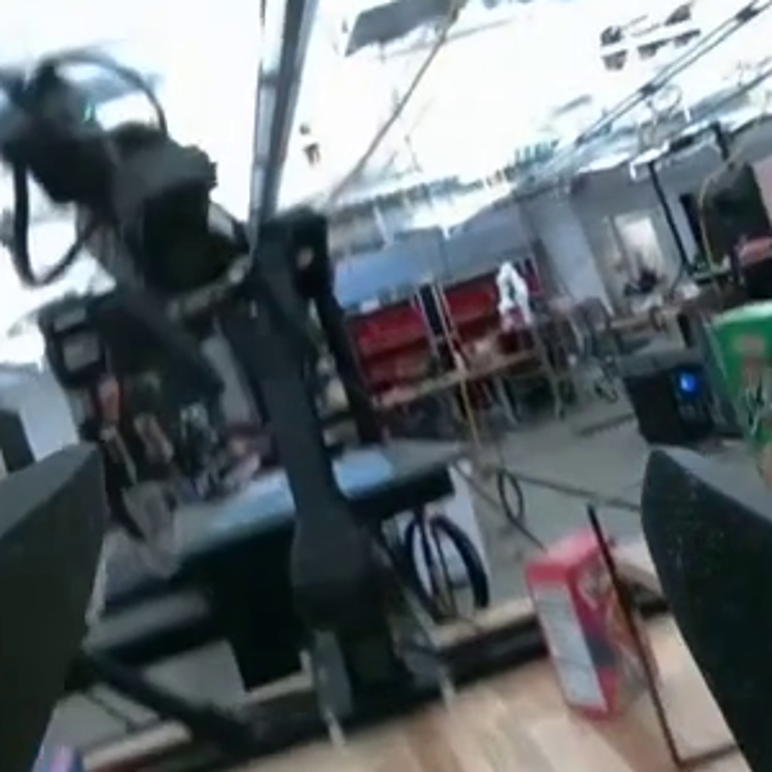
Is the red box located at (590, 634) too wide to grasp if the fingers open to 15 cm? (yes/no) No.
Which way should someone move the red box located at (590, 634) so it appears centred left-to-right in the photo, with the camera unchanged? Left.
